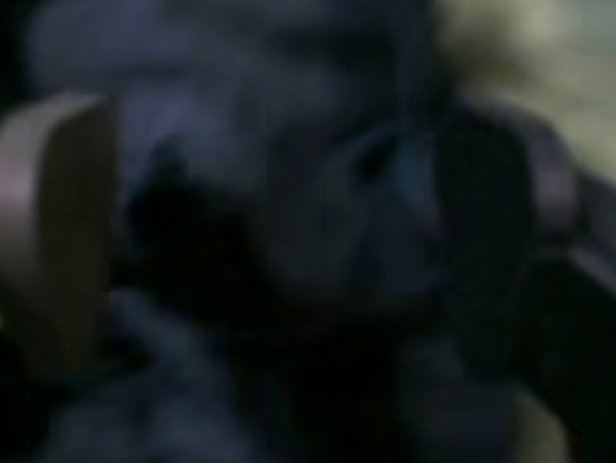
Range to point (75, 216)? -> Roughly 9.0 cm
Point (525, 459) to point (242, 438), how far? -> Roughly 8.4 cm
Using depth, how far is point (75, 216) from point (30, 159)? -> Roughly 1.4 cm
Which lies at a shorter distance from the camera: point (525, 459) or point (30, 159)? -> Point (30, 159)
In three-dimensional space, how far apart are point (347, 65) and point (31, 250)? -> Roughly 12.3 cm
